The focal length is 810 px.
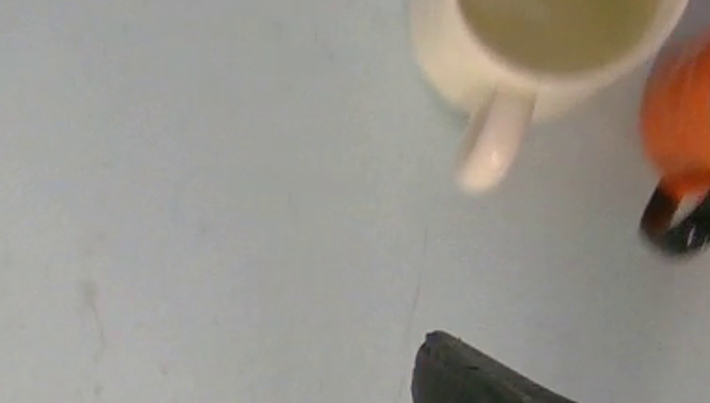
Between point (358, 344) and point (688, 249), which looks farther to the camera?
point (358, 344)

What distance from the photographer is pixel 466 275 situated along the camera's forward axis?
0.413 meters

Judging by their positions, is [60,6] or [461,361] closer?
[461,361]

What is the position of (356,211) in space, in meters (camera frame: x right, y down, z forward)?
(-0.001, 0.006, 0.411)

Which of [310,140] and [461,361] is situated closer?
[461,361]

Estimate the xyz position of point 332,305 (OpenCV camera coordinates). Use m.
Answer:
(-0.013, 0.052, 0.410)

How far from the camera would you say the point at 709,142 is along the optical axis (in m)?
0.340

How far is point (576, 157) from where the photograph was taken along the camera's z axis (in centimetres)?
41.6

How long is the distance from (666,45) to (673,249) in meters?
0.111

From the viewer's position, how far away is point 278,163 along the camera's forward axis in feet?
1.345

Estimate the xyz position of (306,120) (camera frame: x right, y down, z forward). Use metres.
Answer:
(-0.026, -0.040, 0.411)

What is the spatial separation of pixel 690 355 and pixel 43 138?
338 millimetres

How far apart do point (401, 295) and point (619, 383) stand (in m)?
0.111

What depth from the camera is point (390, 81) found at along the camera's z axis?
0.413 m

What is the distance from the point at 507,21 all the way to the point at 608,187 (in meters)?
0.093

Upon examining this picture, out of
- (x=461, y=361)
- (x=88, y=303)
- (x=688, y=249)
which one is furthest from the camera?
(x=88, y=303)

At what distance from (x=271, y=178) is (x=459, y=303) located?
0.112m

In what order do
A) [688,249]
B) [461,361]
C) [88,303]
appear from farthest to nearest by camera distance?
[88,303]
[688,249]
[461,361]

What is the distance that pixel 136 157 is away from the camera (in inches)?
16.02

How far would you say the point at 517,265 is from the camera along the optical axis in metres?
0.414

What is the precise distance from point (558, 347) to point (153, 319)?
0.201 metres

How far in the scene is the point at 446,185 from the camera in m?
0.413

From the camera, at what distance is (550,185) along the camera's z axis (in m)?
0.415
